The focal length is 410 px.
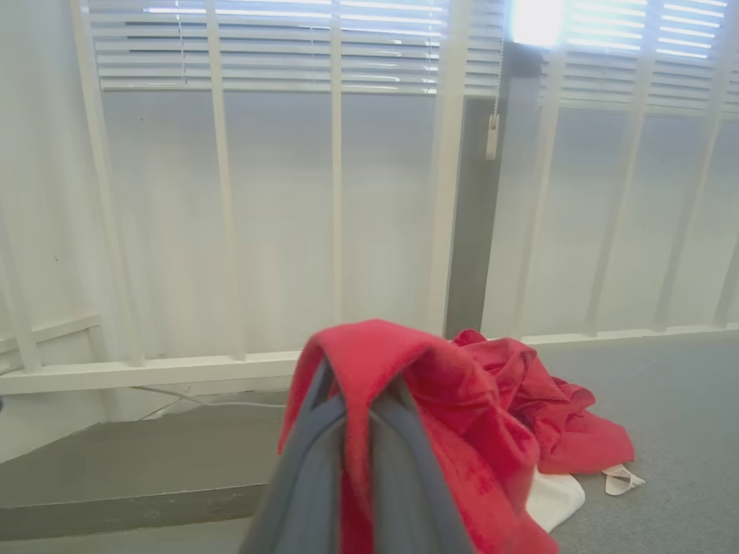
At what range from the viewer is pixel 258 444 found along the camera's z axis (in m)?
0.819

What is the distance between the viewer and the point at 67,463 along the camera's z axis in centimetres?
74.9

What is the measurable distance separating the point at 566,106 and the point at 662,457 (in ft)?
2.122

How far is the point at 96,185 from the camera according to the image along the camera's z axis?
31.51 inches

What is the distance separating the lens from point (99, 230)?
2.696 feet

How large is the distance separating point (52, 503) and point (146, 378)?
0.249 metres

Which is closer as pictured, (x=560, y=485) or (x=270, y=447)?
(x=560, y=485)

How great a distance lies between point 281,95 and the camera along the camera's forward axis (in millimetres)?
754

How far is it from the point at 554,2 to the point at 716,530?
77.8cm

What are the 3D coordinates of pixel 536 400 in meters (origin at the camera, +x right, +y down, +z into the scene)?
(0.145, 0.108, 0.360)

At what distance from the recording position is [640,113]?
769 mm

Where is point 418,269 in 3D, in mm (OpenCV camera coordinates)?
(105, -15, 899)

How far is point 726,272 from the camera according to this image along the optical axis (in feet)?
2.975

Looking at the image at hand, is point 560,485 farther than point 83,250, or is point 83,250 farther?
point 83,250

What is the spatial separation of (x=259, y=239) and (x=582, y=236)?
666mm

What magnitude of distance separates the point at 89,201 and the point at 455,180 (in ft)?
2.431

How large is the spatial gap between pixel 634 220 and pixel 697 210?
0.145 m

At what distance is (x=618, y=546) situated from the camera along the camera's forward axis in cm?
27.5

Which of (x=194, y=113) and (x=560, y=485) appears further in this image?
(x=194, y=113)

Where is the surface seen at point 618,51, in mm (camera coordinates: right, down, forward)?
(449, -406, 732)

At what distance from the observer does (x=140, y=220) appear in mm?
799
